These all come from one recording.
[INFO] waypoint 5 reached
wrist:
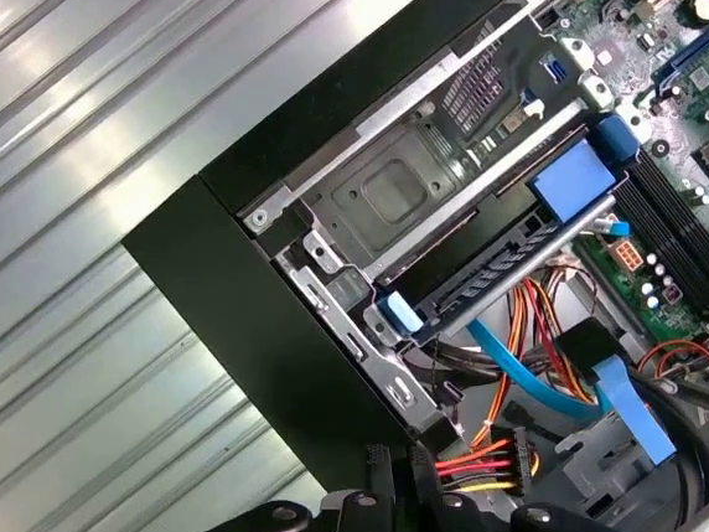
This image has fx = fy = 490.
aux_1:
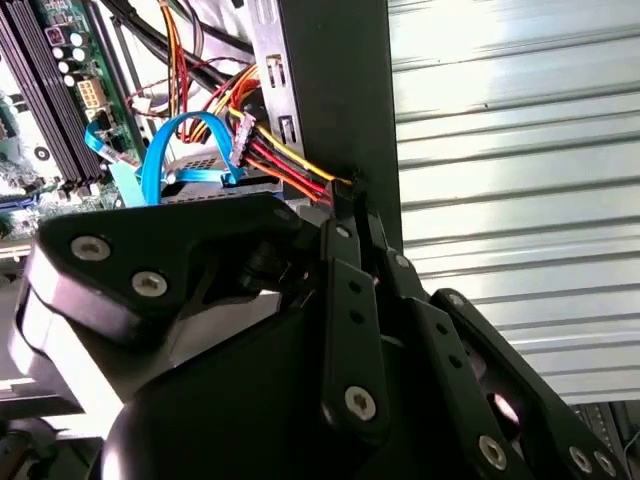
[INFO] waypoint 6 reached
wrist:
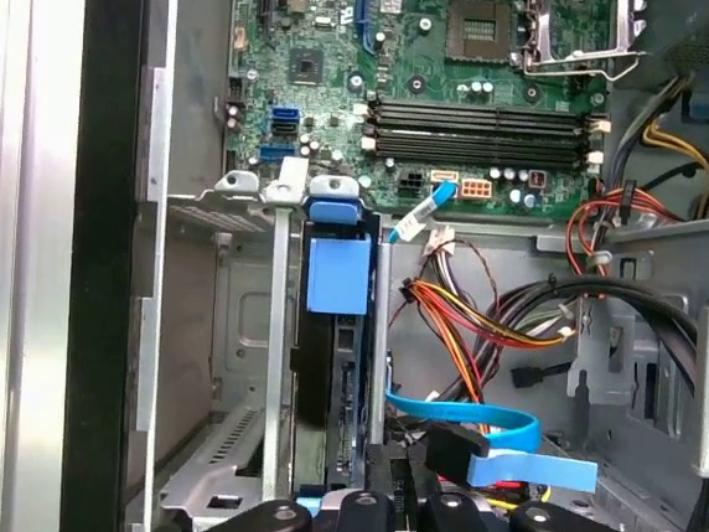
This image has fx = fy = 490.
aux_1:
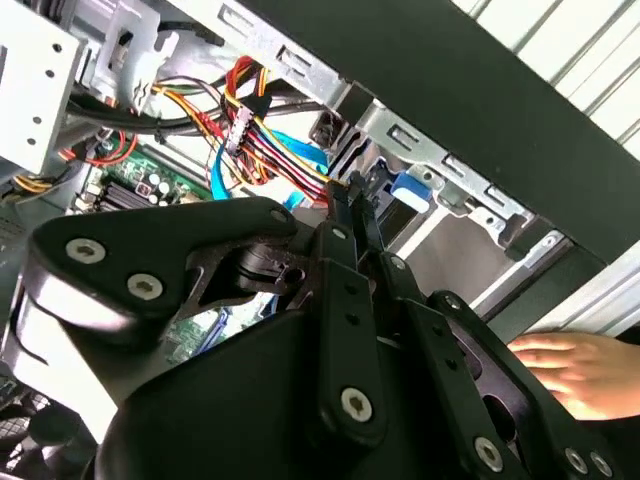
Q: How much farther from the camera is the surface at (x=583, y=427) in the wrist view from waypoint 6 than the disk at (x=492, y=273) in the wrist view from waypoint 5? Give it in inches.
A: 5.3 inches.
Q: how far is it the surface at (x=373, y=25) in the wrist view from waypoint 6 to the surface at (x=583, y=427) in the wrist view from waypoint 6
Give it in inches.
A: Around 12.1 inches.
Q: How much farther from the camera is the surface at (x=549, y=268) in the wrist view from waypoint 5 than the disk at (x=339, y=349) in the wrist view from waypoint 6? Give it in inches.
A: 5.8 inches.
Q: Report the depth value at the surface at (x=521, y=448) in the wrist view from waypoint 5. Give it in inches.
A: Around 6.8 inches.
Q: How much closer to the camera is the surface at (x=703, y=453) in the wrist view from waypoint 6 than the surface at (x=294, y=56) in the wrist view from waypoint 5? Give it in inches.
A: 7.1 inches.
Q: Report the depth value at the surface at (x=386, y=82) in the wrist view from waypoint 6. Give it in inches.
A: Around 12.8 inches.
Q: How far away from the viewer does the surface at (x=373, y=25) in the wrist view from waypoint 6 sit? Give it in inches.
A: Around 12.9 inches.
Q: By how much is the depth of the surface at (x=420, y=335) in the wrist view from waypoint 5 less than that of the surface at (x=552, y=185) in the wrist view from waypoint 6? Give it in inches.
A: 4.9 inches.
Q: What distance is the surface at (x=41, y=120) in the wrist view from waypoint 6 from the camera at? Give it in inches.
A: Around 13.5 inches.
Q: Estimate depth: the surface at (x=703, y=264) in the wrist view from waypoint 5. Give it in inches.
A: Around 12.8 inches.
